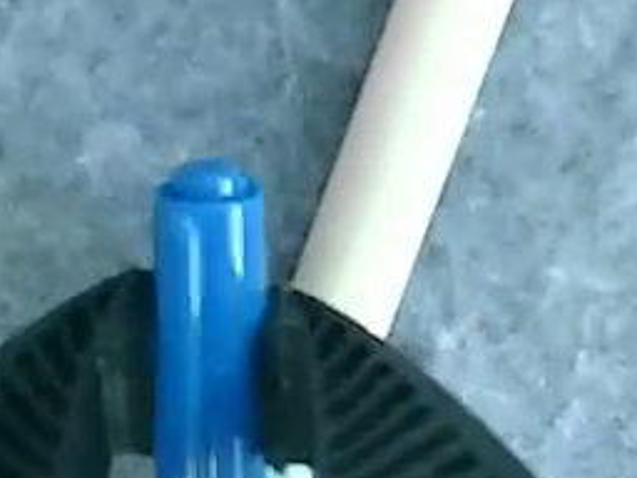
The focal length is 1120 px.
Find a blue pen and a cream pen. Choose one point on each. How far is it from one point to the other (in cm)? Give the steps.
Blue pen: at (207, 247), depth ≈ 11.4 cm
Cream pen: at (424, 85), depth ≈ 12.5 cm
Offset across the image ≈ 2.9 cm
Depth offset = 12.5 − 11.4 = 1.1 cm
Total distance = √(offset across the image² + depth offset²) = √(2.9² + 1.1²) = 3.1 cm
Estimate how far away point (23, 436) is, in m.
0.099
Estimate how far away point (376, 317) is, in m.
0.129
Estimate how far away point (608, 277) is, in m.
0.136
